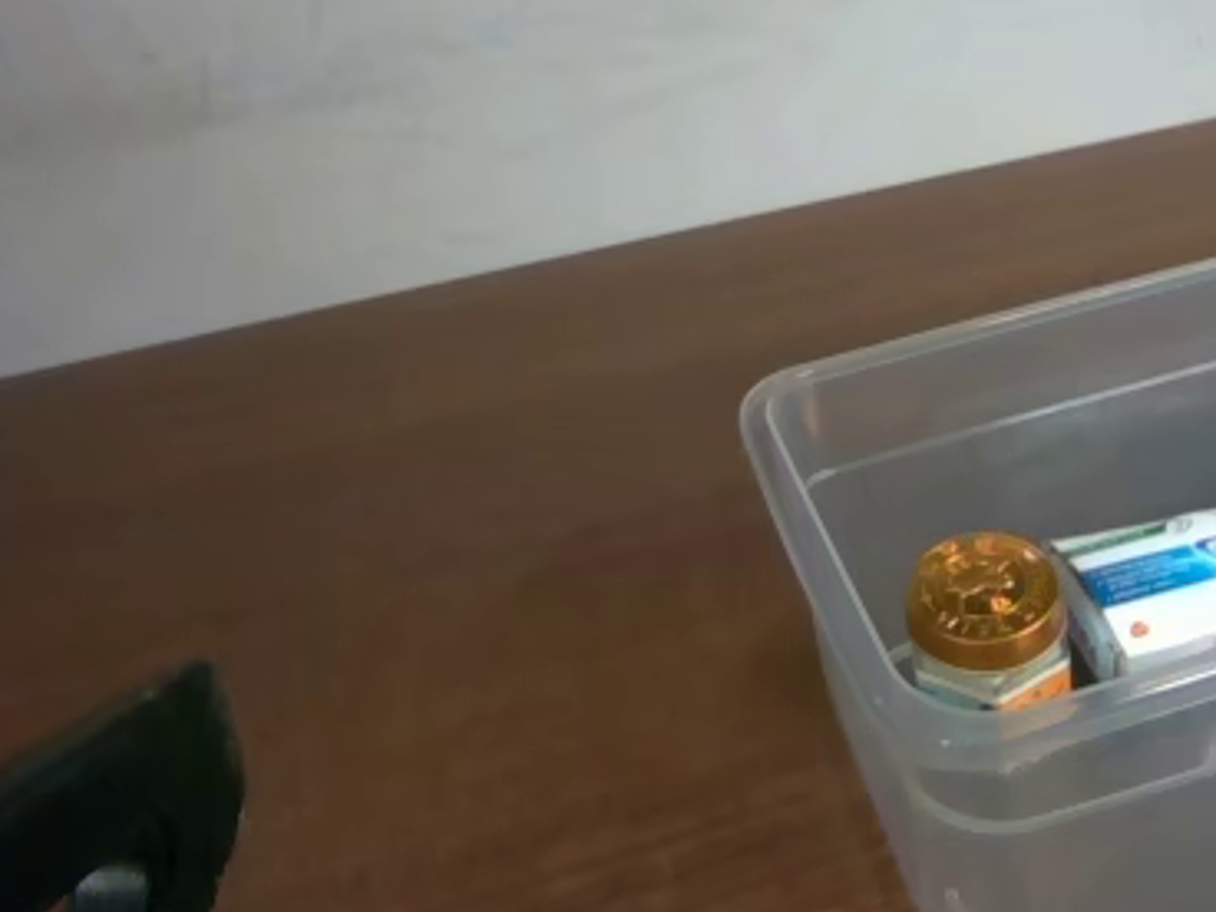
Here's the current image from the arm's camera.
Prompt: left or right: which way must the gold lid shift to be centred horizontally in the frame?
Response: left

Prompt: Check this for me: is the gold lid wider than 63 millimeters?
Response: no

